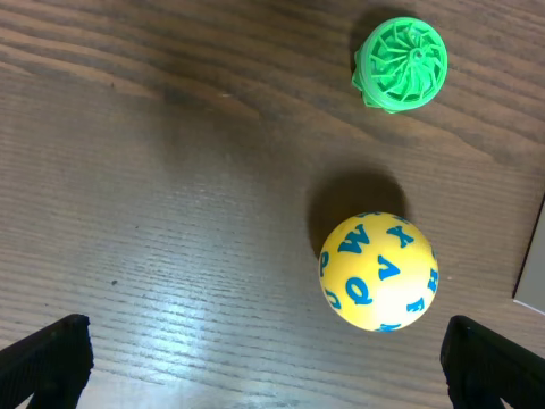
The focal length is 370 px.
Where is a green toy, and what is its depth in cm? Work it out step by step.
Position in the image: (401, 57)
Opposite edges: (369, 37), (430, 98)
Apparent size = sqrt((430 - 369)^2 + (98 - 37)^2) = 86 px
True size: about 5.0 cm
Distance from the camera = focal length * true size / apparent size = 370 * 5.0 / 86 = 21.5 cm
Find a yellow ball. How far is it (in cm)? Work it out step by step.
Position in the image: (378, 265)
Opposite edges: (335, 228), (420, 314)
Apparent size = sqrt((420 - 335)^2 + (314 - 228)^2) = 121 px
True size: about 6.1 cm
Distance from the camera = focal length * true size / apparent size = 370 * 6.1 / 121 = 18.7 cm
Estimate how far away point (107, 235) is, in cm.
22.6
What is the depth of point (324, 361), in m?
0.249
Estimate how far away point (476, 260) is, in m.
0.253
